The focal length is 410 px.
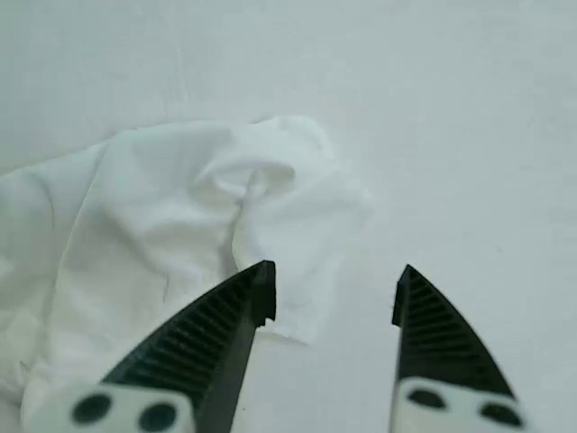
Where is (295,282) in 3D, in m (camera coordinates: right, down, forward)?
(-0.002, 0.045, 0.276)

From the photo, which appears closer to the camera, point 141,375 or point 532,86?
point 141,375

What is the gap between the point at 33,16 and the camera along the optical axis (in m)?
0.280

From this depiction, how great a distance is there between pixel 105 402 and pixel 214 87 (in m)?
0.249

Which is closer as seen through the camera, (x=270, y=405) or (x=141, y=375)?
(x=141, y=375)

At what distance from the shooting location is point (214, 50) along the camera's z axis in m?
0.290

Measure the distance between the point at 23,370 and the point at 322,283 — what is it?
0.642 ft

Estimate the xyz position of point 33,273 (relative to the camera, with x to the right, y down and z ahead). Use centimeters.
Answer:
(-16.8, 3.6, 26.0)

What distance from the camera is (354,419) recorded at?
0.886 feet

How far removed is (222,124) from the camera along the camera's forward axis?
0.285 meters

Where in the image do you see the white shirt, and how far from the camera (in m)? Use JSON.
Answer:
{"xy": [162, 207], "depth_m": 0.273}

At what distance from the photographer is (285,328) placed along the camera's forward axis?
272 mm

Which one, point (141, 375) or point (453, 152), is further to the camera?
point (453, 152)

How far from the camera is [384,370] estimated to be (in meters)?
0.276

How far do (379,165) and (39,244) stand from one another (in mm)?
233

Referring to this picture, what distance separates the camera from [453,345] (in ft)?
0.304

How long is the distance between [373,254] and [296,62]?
0.489 feet

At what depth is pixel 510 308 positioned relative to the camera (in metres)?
0.289
